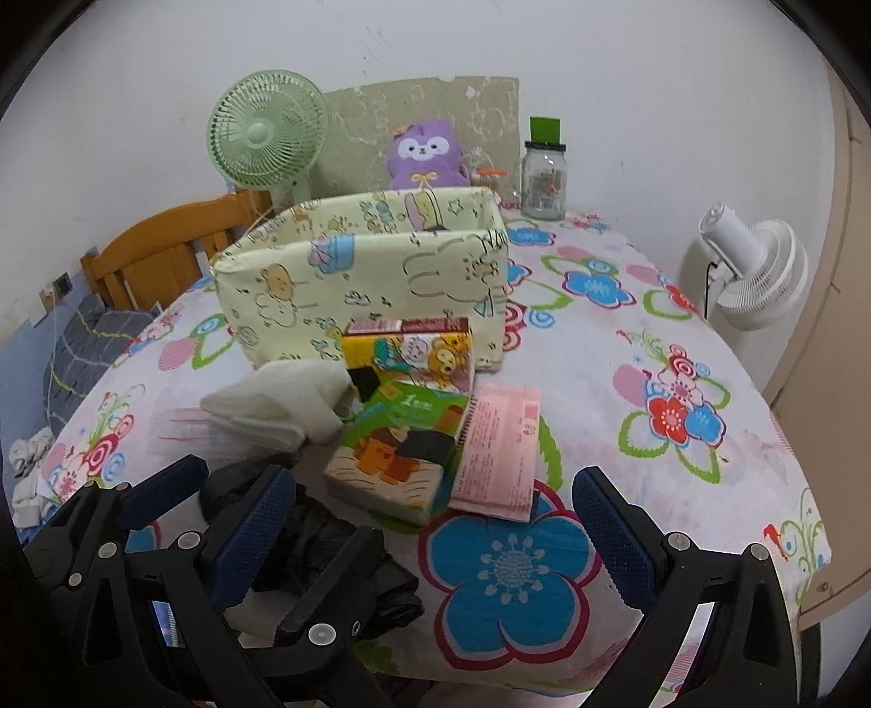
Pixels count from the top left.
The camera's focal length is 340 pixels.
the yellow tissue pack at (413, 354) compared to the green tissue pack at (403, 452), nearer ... green tissue pack
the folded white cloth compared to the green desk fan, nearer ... folded white cloth
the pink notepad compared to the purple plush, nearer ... pink notepad
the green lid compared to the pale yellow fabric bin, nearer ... pale yellow fabric bin
